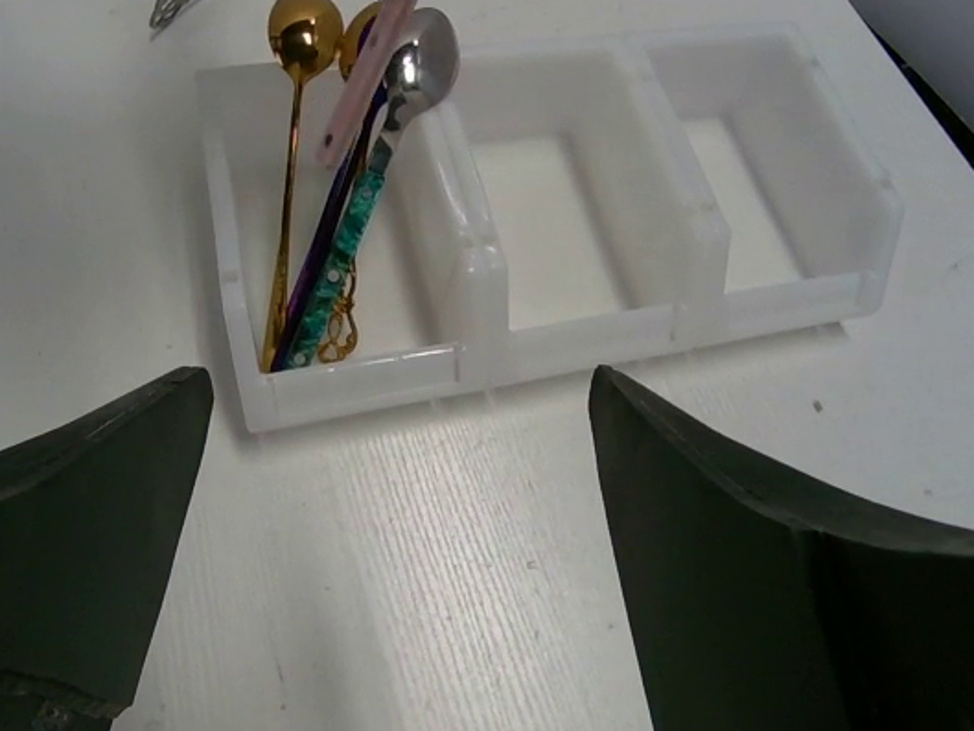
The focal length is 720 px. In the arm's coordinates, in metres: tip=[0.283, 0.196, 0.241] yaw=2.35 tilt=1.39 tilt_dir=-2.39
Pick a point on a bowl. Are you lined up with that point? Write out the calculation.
Bowl: at (420, 59)
Where the gripper would land if it went straight down: (348, 563)
Gap right in the image ≈ 0.018 m
Gap up in the image ≈ 0.233 m
Image right, in the arm's axes = (cos(yaw), sin(yaw)) = (cos(2.35), sin(2.35)) = (-0.703, 0.711)
Image up, in the arm's axes = (-sin(yaw), cos(yaw)) = (-0.711, -0.703)
Move = gap right · image right + gap up · image up = 0.018 · (-0.703, 0.711) + 0.233 · (-0.711, -0.703) = (-0.178, -0.151) m
New position = tip + move = (0.283, 0.196) + (-0.178, -0.151) = (0.105, 0.045) m
Distance to move = √((-0.178)² + (-0.151)²) = 0.233 m
Lined up (within 0.02 m)? 0.233 ≥ 0.02, so no
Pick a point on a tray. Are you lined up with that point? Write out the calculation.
Tray: at (669, 324)
Where the gripper would land if it went straight down: (348, 563)
Gap right in the image ≈ 0.160 m
Gap up in the image ≈ 0.118 m
Image right, in the arm's axes = (cos(yaw), sin(yaw)) = (cos(2.35), sin(2.35)) = (-0.703, 0.711)
Image up, in the arm's axes = (-sin(yaw), cos(yaw)) = (-0.711, -0.703)
Move = gap right · image right + gap up · image up = 0.160 · (-0.703, 0.711) + 0.118 · (-0.711, -0.703) = (-0.196, 0.031) m
New position = tip + move = (0.283, 0.196) + (-0.196, 0.031) = (0.087, 0.227) m
Distance to move = √((-0.196)² + 0.031²) = 0.198 m
Lined up (within 0.02 m)? 0.198 ≥ 0.02, so no
